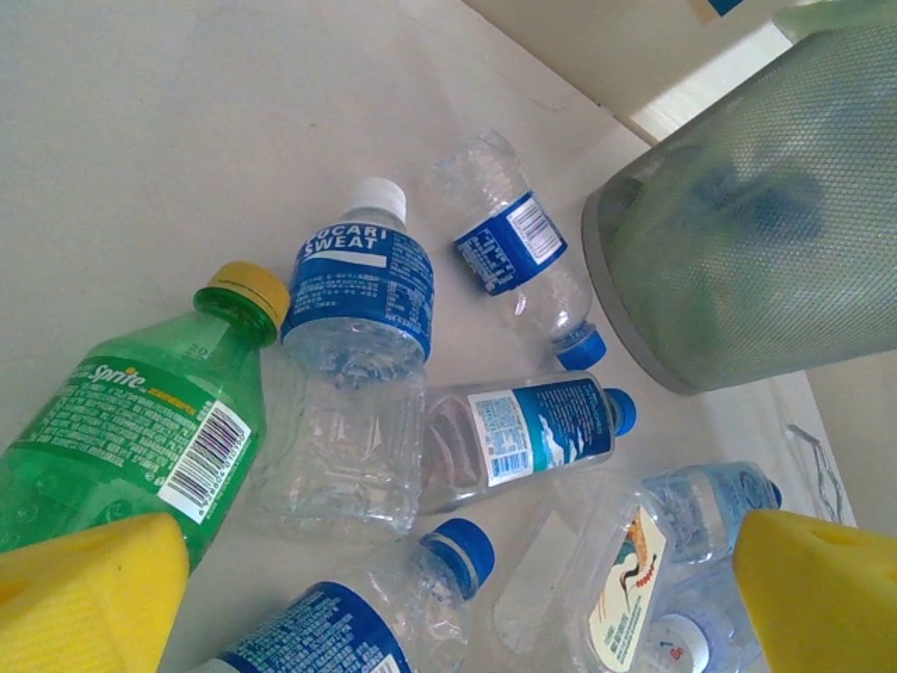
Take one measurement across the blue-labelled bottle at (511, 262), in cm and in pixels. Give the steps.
True size ≈ 5.3 cm
Edge pixels: (481, 280), (559, 234)
Size in pixels = √((559 - 481)² + (280 - 234)²) = 91 px
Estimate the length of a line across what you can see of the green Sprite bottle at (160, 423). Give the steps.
True size ≈ 5.6 cm
Edge pixels: (69, 378), (248, 468)
Size in pixels = √((248 - 69)² + (468 - 378)²) = 200 px
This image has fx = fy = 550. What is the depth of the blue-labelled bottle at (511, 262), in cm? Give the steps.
Depth = focal length × true size / size in pixels = 550 × 5.3 / 91 = 32.0 cm
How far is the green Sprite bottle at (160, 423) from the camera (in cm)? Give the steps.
Depth = focal length × true size / size in pixels = 550 × 5.6 / 200 = 15.4 cm
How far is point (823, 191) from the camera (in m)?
0.323
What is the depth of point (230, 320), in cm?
19.4
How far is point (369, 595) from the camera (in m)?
0.183
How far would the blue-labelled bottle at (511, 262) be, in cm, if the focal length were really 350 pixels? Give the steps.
Depth = focal length × true size / size in pixels = 350 × 5.3 / 91 = 20.4 cm
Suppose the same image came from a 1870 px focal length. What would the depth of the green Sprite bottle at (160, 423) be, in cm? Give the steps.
Depth = focal length × true size / size in pixels = 1870 × 5.6 / 200 = 52.4 cm
